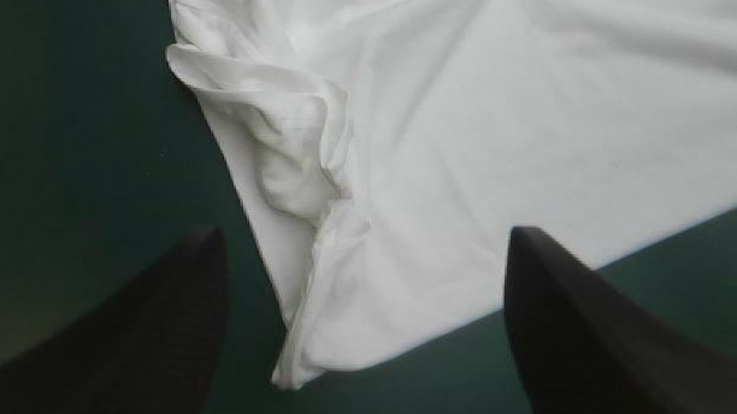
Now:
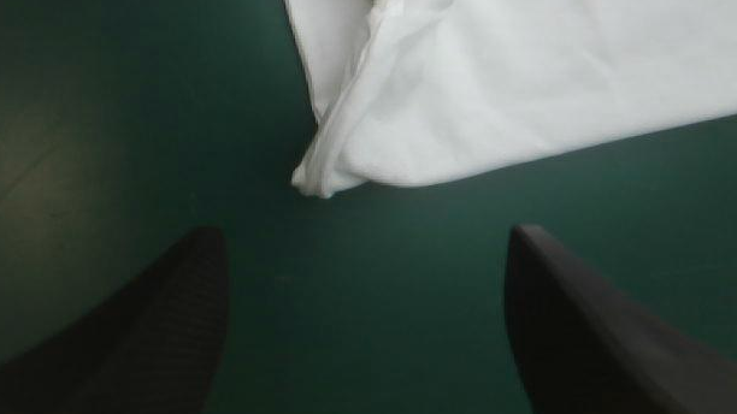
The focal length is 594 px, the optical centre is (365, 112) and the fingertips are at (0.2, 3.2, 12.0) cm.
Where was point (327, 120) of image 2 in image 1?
[291, 328]
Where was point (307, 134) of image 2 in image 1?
[280, 340]
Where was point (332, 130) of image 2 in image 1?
[294, 337]
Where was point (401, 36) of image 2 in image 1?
[336, 259]
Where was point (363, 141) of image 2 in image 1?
[318, 340]
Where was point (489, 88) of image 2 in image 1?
[407, 283]
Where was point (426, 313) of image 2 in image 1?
out of view
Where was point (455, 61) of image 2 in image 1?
[380, 267]
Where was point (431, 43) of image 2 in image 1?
[361, 258]
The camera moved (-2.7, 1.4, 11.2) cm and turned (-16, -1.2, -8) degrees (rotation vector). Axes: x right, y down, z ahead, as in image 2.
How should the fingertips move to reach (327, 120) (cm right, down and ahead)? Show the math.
Match in image 1: (291, 328)
Lens distortion: small
Corrected for the turn = (291, 328) rotated by (16, 1.2, 8) degrees = (291, 143)
Disparity in x = 291 - 327 = -36 px
Pixels from centre = 291 - 365 = -74 px
Depth = (focal length * move right - pixels from centre * move ahead) / disparity = (594 * (-2.7) - (-74) * 11.2) / (-36) = (-1603.8 - (-828.8)) / (-36) = -775 / (-36) = 21.5 cm
Right of the camera = (x - centre x) * depth / focal length = (327 - 365) * 21.5 / 594 = -1.4 cm
Down from the camera = (y - centre y) * depth / focal length = (120 - 112) * 21.5 / 594 = 0.3 cm
From the fingertips = (right, down, depth) - fingertips = (-1.4, 0.3, 21.5) - (0.2, 3.2, 12.0) = (-1.6, -2.9, 9.5) cm
Between the fingers? no
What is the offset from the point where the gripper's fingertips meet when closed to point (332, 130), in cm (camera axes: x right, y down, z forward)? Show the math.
Match in image 1: (294, 337)
Lens distortion: small
Corrected for the turn = (294, 337) rotated by (16, 1.2, 8) degrees = (293, 151)
Disparity in x = 293 - 332 = -39 px
Pixels from centre = 293 - 365 = -72 px
Depth = (focal length * move right - pixels from centre * move ahead) / disparity = (594 * (-2.7) - (-72) * 11.2) / (-39) = (-1603.8 - (-806.4)) / (-39) = -797.4 / (-39) = 20.4 cm
Right of the camera = (x - centre x) * depth / focal length = (332 - 365) * 20.4 / 594 = -1.1 cm
Down from the camera = (y - centre y) * depth / focal length = (130 - 112) * 20.4 / 594 = 0.6 cm
From the fingertips = (right, down, depth) - fingertips = (-1.1, 0.6, 20.4) - (0.2, 3.2, 12.0) = (-1.3, -2.6, 8.4) cm
Between the fingers? no
